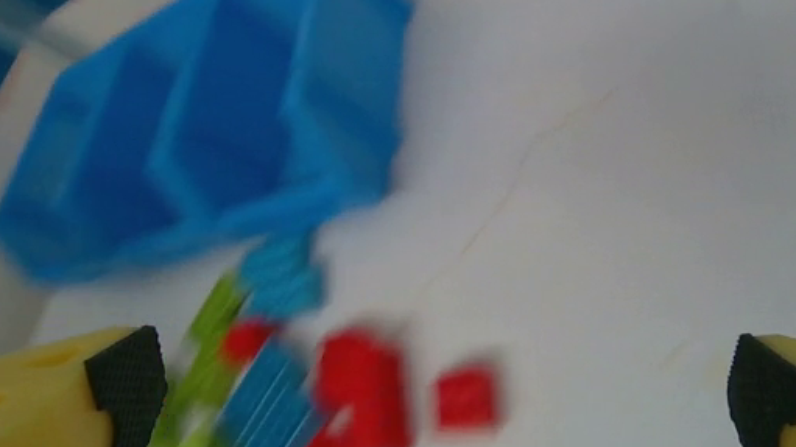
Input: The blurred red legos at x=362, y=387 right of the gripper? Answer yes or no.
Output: No
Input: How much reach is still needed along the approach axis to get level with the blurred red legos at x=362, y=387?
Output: 0.186 m
